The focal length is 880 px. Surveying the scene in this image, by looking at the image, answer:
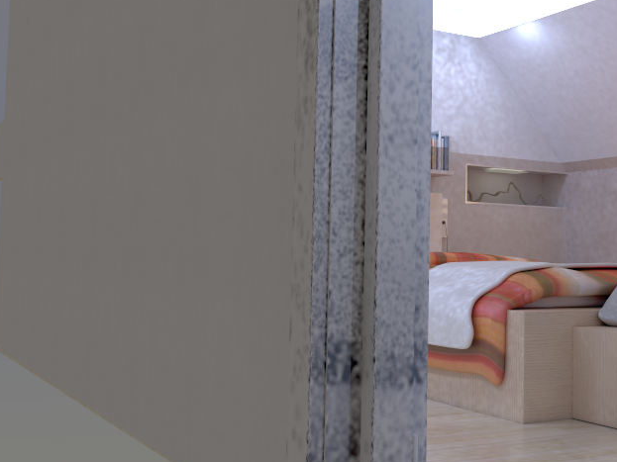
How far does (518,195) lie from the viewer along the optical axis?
7094 mm

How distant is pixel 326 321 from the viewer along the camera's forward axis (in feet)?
4.24

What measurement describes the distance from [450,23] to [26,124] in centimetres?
333

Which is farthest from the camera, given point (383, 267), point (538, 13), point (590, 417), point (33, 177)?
point (538, 13)

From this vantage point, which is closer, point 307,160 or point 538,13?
point 307,160

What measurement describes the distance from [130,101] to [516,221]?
447cm

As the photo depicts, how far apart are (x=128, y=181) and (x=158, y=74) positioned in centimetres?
40

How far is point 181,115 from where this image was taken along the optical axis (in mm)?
2352

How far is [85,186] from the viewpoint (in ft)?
10.7

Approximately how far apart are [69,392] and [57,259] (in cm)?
57

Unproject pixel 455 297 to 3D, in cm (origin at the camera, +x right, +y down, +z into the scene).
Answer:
(52, 23, 309)

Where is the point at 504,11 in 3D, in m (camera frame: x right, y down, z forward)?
(1.40, -1.57, 6.16)

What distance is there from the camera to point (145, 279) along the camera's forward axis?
2579 mm

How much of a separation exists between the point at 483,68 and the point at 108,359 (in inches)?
177

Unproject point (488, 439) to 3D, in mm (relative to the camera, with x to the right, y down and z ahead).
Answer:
(525, 608, 2551)

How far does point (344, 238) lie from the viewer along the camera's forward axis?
4.28ft

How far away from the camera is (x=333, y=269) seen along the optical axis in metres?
1.30

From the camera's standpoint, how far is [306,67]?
1.32 m

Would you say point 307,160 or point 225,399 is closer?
point 307,160

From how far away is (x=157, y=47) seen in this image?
101 inches

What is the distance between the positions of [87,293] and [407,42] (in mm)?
2127

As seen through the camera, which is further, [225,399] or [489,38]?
[489,38]

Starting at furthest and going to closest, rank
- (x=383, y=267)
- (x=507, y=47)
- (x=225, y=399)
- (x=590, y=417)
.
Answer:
(x=507, y=47) > (x=590, y=417) > (x=225, y=399) > (x=383, y=267)
